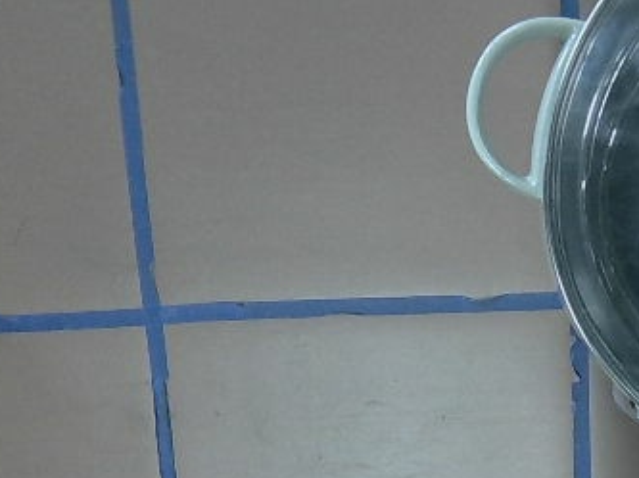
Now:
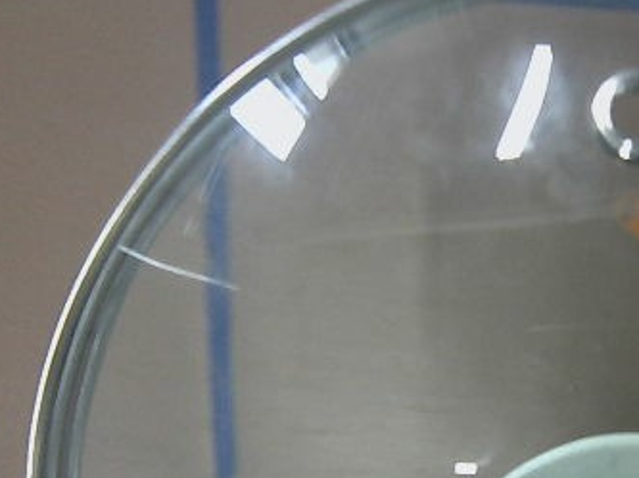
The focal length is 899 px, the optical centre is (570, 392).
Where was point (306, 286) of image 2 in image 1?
[197, 105]
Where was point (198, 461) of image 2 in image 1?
[127, 260]
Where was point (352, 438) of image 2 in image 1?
[246, 228]
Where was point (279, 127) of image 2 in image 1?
out of view
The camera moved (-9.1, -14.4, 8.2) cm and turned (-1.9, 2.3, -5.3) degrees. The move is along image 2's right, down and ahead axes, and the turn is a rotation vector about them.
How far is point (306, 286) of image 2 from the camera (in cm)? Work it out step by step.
In image 1: (197, 105)
Lens distortion: small
Corrected for the turn = (197, 105) rotated by (1.9, -2.3, 5.3) degrees = (180, 30)
Shift in y = 30 − 286 = -256 px
Pixels from centre = 30 − 392 = -362 px
Depth = (focal length × move down − pixels from centre × move ahead) / shift = (899 × (-14.4) − (-362) × 8.2) / (-256) = (-12945.6 − (-2968.4)) / (-256) = -9977.2 / (-256) = 39.0 cm
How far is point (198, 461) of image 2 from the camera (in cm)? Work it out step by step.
In image 1: (127, 260)
Lens distortion: small
Corrected for the turn = (127, 260) rotated by (1.9, -2.3, 5.3) degrees = (94, 183)
Shift in y = 183 − 461 = -278 px
Pixels from centre = 183 − 392 = -209 px
Depth = (focal length × move down − pixels from centre × move ahead) / shift = (899 × (-14.4) − (-209) × 8.2) / (-278) = (-12945.6 − (-1713.8)) / (-278) = -11231.8 / (-278) = 40.4 cm
